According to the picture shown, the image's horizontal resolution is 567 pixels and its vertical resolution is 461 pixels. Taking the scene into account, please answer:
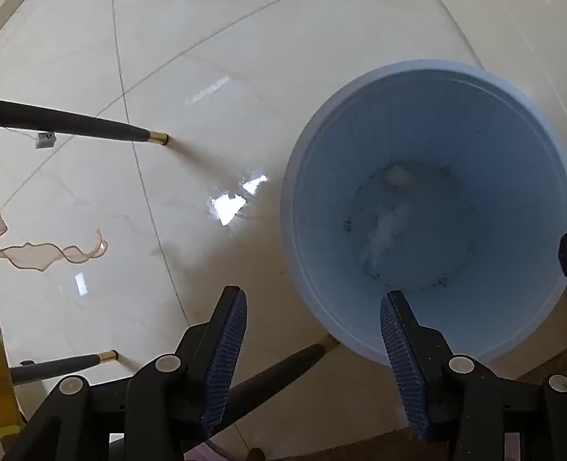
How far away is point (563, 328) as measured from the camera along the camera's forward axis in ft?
1.42

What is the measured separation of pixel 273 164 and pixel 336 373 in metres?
0.35

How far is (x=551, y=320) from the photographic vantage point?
1.443 ft

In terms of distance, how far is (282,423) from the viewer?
0.55m

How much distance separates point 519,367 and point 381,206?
356 mm

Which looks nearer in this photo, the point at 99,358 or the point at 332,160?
the point at 332,160

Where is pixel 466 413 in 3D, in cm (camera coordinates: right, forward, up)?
(3.9, 6.2, -4.0)

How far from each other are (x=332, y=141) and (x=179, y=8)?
609 mm

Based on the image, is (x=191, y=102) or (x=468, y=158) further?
(x=191, y=102)

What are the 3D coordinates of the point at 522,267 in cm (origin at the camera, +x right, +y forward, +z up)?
(22.5, 28.0, -3.8)

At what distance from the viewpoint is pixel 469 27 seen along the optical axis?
0.45 meters

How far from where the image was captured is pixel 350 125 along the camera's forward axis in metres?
0.32

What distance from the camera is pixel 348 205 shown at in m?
0.52

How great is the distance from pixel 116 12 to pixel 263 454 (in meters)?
1.06

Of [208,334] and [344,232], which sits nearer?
[208,334]

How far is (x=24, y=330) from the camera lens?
2.474ft

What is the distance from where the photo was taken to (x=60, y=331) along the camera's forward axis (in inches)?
27.82

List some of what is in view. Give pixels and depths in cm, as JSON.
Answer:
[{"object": "glove", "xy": [385, 236], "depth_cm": 51.1}, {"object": "blue bin", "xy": [527, 316], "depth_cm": 21.9}]
